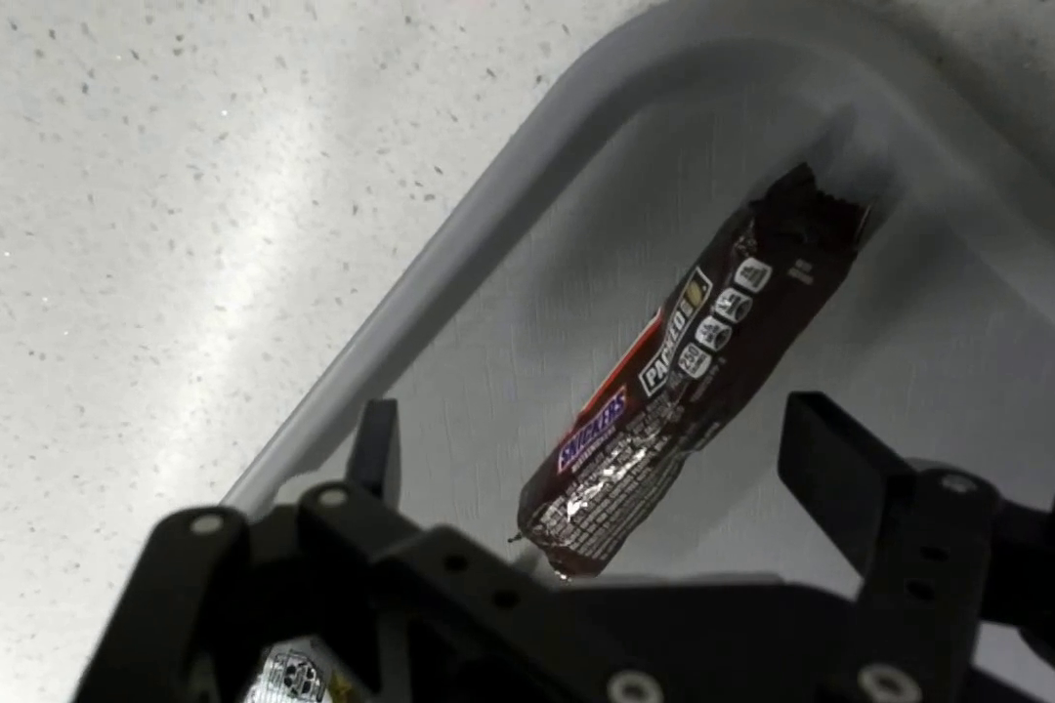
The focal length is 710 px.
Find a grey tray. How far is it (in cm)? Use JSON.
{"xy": [735, 86], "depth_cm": 18.1}
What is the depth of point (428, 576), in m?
0.09
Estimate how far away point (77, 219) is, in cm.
23.3
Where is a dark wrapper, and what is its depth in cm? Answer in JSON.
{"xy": [760, 281], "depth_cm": 17.2}
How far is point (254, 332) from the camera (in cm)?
24.0
